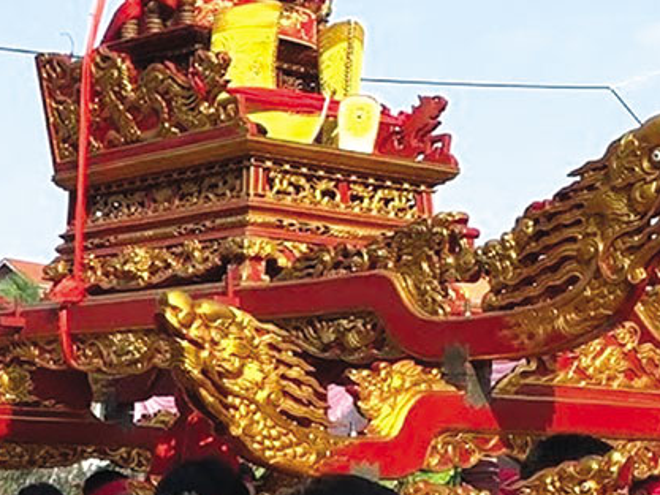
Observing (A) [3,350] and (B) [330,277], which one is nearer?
(B) [330,277]

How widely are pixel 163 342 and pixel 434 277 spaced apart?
0.78 meters

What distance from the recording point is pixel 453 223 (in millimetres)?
3829

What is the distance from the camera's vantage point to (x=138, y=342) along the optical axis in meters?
4.38

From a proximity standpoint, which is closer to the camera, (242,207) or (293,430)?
(293,430)

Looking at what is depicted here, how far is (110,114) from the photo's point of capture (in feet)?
15.9

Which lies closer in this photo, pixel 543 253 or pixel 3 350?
pixel 543 253

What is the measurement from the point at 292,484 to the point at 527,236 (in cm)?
95

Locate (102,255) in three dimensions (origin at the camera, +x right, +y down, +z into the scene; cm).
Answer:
(-63, 2, 482)

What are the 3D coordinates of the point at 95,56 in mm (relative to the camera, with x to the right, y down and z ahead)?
(-646, -529, 4850)

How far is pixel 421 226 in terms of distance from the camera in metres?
3.86

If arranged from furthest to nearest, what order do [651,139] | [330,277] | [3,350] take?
[3,350], [330,277], [651,139]

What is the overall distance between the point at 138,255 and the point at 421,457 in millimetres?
1156

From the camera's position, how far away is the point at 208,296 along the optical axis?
14.0 feet

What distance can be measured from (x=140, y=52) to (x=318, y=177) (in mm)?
742

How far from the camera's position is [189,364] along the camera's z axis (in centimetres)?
358

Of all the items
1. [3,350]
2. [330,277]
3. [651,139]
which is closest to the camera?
[651,139]

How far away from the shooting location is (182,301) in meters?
3.61

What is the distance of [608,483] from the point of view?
3172mm

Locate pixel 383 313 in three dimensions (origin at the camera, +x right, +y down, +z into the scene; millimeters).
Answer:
(121, 149, 3868)

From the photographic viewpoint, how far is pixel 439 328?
3822mm

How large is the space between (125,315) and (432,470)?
0.88 m

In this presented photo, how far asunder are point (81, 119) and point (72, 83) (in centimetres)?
21
